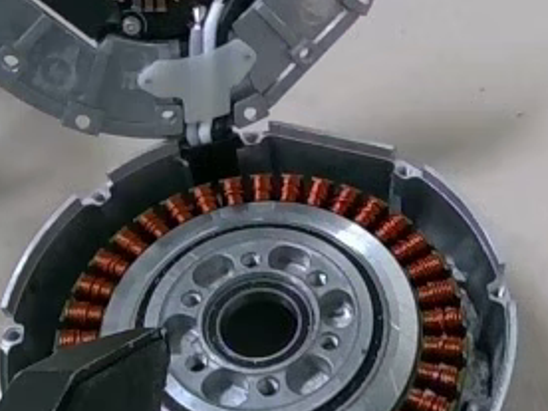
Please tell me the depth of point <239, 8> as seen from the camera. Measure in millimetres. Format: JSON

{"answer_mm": 165}

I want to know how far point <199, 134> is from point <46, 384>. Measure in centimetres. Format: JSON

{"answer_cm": 9.9}

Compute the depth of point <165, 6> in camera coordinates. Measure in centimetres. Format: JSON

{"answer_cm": 16.2}

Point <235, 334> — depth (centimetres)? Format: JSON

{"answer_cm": 15.1}

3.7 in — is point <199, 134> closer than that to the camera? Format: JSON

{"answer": false}

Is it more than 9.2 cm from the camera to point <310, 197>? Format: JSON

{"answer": true}

